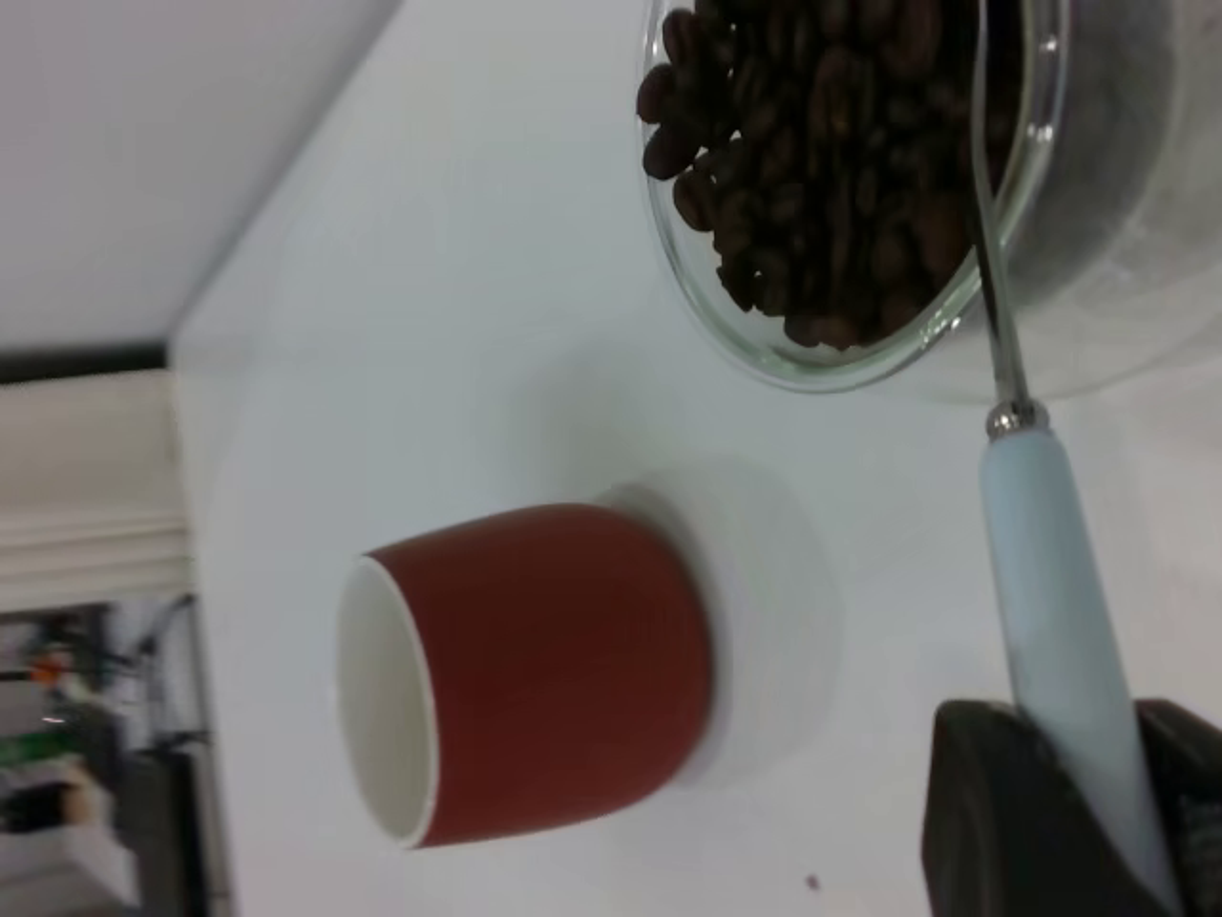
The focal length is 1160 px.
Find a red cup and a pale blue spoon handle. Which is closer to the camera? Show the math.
Red cup: at (527, 660), depth ~ 29.9 cm
Pale blue spoon handle: at (1066, 673), depth ~ 11.7 cm
Depths: 11.7 < 29.9
Closer to the camera: pale blue spoon handle
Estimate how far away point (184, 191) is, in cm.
63.3
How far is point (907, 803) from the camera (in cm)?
27.6
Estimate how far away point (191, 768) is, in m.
1.285
